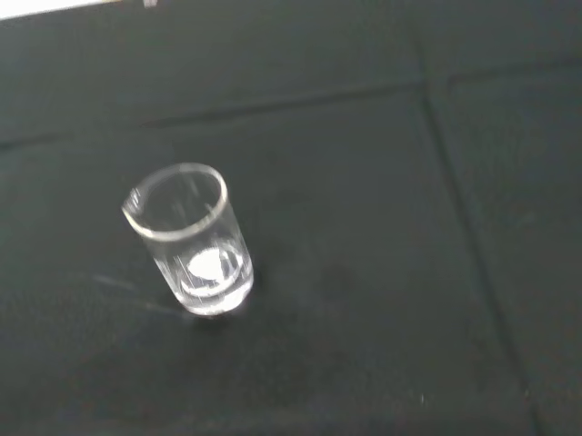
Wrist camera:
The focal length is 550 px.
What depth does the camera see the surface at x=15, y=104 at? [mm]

Depth: 684 millimeters.

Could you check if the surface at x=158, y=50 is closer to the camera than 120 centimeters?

yes

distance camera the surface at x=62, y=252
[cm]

The camera is 49.7 centimeters from the surface at x=62, y=252.

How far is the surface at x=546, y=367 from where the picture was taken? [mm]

I'd estimate 354 millimeters.

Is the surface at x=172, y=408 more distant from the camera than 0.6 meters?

no

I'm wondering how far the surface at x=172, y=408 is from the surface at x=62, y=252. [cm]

About 19.8 centimeters, straight-line.

